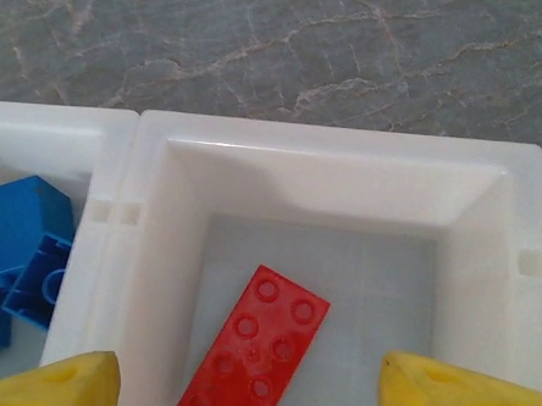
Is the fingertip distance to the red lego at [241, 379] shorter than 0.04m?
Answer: No.
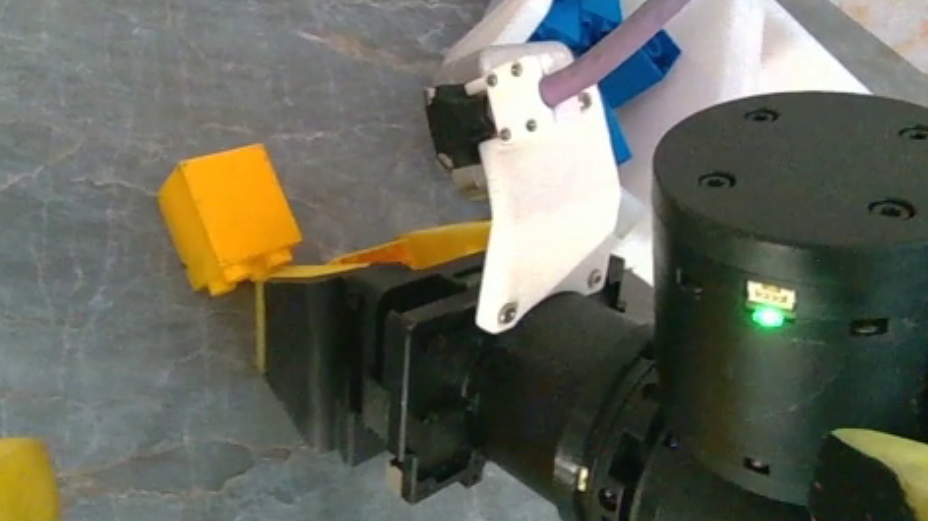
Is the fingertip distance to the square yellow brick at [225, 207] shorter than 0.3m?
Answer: Yes.
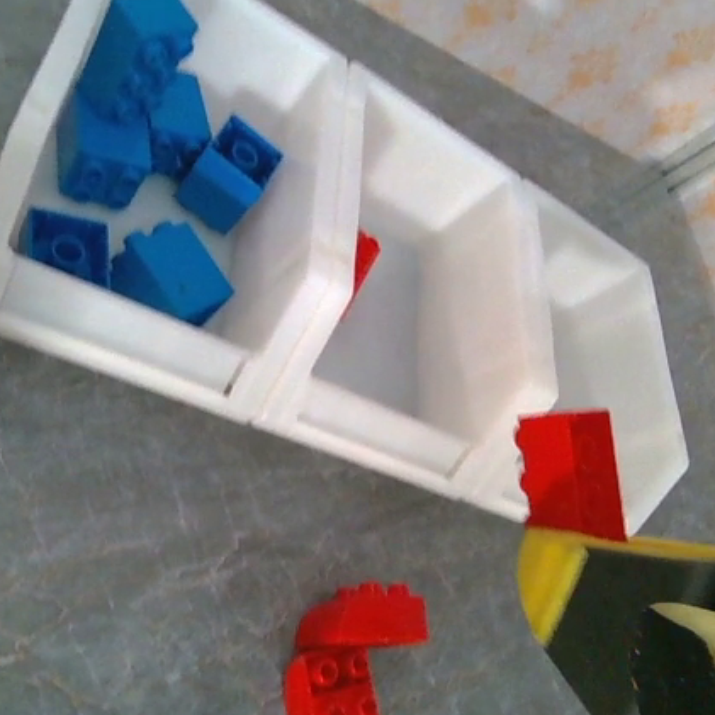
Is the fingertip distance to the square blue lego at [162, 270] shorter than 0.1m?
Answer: No.
